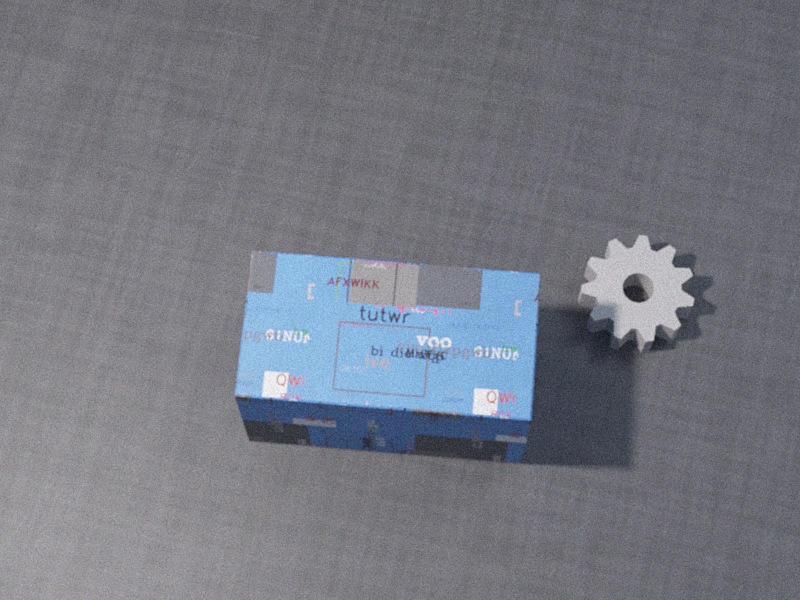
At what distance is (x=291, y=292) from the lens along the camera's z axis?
2.737 ft

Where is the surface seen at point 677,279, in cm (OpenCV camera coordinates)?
(13.2, -1.0, 89.9)

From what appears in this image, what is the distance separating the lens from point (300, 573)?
2.864 ft

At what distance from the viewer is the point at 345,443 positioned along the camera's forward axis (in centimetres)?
88.1

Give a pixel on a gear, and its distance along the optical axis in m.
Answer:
(645,276), 0.902 m

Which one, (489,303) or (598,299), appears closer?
(489,303)

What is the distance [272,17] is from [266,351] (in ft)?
0.714

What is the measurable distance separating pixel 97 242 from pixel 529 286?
226 millimetres

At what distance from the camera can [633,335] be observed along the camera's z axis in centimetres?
90.1

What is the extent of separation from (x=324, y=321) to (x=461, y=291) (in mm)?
62

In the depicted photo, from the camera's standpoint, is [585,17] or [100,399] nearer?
[100,399]

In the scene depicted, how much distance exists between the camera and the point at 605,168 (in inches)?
36.90

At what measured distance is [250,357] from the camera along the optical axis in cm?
82.5

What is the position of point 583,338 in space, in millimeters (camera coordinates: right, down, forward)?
(88, 19, 909)

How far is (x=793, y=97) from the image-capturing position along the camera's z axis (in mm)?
949

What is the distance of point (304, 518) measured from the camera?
0.881 metres

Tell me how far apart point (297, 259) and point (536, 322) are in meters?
0.110

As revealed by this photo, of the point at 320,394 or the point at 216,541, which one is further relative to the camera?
the point at 216,541
